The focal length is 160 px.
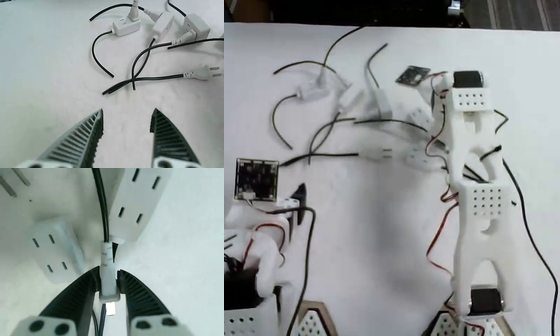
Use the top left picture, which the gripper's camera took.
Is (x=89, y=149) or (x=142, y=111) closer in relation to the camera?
(x=89, y=149)

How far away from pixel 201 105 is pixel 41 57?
11.30 inches

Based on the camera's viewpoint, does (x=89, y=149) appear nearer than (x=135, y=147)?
Yes

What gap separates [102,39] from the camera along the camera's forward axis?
0.311m

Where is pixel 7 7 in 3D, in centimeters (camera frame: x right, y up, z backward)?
(-27.8, 20.4, -41.7)

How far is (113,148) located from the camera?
20.8 cm

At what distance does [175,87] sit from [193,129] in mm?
63

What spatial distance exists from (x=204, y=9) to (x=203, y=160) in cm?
28.3

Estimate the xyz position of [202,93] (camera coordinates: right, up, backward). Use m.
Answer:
(0.130, -0.014, -0.229)

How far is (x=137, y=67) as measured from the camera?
267 millimetres

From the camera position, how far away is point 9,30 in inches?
14.41

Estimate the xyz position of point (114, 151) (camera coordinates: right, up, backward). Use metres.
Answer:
(0.004, -0.087, -0.206)

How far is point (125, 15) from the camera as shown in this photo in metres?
0.337

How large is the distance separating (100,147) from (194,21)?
24.5cm

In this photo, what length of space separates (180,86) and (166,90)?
2.2 centimetres

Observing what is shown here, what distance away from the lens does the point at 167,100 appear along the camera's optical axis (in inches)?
9.08

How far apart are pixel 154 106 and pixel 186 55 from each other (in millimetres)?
108

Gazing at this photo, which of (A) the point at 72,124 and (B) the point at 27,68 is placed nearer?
(A) the point at 72,124

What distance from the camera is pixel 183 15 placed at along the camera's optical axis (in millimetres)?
299

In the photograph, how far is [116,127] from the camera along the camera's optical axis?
0.221m

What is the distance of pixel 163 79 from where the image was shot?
24.5 centimetres

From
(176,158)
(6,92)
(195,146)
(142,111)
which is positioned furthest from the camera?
(6,92)

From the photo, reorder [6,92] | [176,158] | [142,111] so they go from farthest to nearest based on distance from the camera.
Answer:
[6,92] > [142,111] > [176,158]
